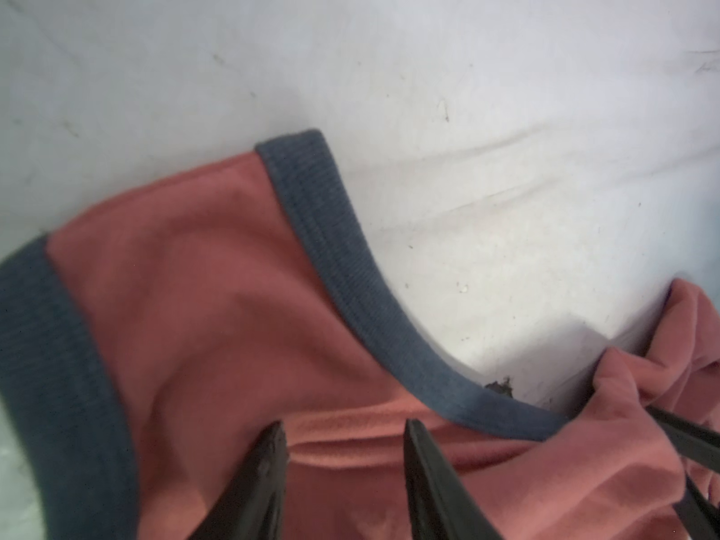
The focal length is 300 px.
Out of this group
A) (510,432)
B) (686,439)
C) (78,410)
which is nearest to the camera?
(78,410)

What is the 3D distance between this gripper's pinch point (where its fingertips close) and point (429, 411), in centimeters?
4.4

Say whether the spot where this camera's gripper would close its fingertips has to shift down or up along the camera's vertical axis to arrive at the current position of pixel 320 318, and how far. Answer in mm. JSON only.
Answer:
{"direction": "up", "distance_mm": 36}

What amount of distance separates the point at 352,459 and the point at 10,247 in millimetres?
110

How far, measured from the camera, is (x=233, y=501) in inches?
2.50

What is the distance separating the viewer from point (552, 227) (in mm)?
140

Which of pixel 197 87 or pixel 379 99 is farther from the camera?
pixel 379 99

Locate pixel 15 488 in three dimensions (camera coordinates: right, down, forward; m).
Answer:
(-0.081, 0.048, 0.069)

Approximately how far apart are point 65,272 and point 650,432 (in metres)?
0.224

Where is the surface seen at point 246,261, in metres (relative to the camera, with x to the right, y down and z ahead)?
(-0.031, -0.002, 0.080)

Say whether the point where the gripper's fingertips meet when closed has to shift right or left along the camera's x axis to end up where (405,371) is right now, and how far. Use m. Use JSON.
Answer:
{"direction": "right", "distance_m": 0.021}

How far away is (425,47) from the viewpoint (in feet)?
0.307

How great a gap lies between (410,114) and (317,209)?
0.042 m

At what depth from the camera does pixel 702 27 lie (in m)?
0.165

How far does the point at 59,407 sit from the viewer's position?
67mm

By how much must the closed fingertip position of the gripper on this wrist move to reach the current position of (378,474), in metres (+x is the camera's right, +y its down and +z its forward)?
(0.011, 0.022, 0.021)

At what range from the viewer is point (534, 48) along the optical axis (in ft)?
0.373

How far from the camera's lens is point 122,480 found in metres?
0.074

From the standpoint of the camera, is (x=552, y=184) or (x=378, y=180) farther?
(x=552, y=184)

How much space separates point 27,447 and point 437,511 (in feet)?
0.303

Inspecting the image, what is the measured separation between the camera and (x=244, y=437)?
0.274 ft

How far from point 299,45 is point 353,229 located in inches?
1.87

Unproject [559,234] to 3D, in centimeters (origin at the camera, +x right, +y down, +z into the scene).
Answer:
(9.1, -1.6, 14.3)

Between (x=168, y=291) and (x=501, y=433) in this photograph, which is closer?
(x=168, y=291)

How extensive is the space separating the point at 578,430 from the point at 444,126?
140 millimetres

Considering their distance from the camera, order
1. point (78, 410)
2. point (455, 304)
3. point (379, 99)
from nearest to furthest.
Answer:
point (78, 410) < point (379, 99) < point (455, 304)

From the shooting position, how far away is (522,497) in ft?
0.389
